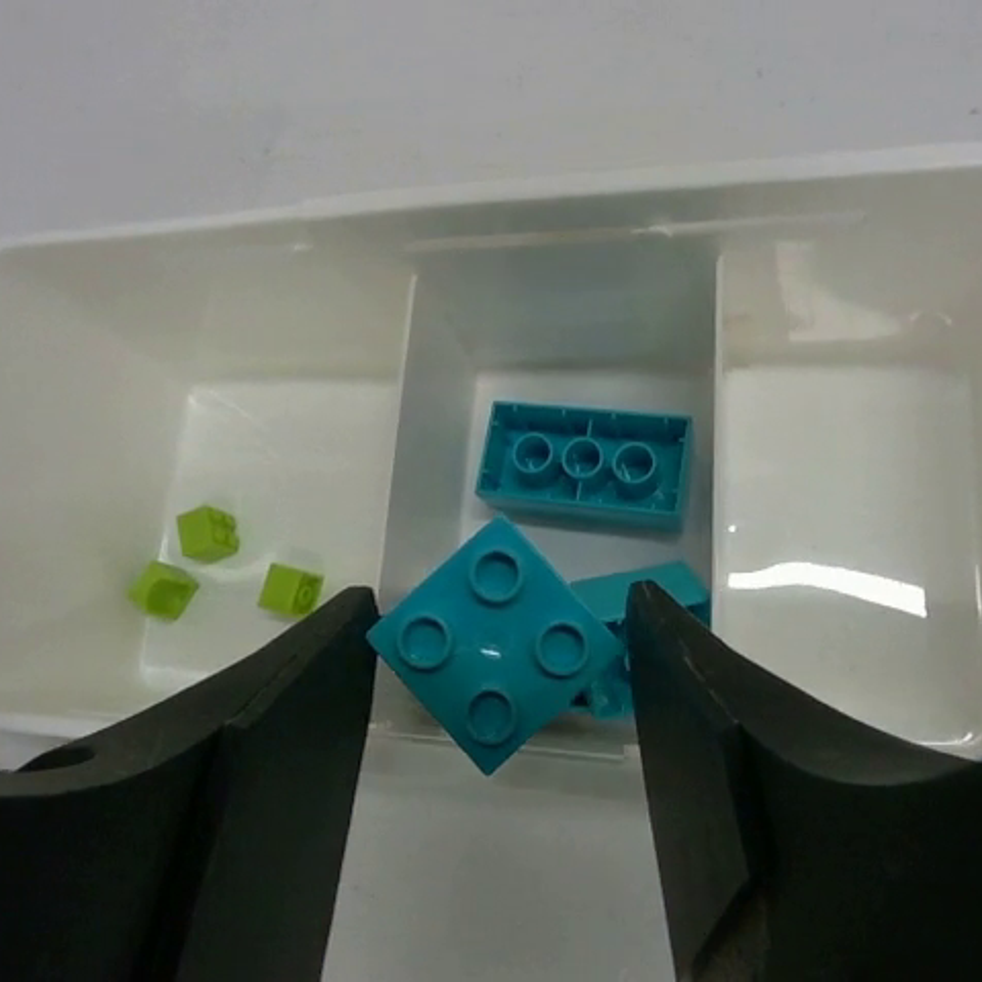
Is the lime green brick located at (291,592) less or more of a hazard to an arm working on the left side of the view than to one on the right?
Answer:
more
Which side of the lime green brick located at (291,592) would you tap to send it toward the middle of the picture, left or right?
Answer:
left
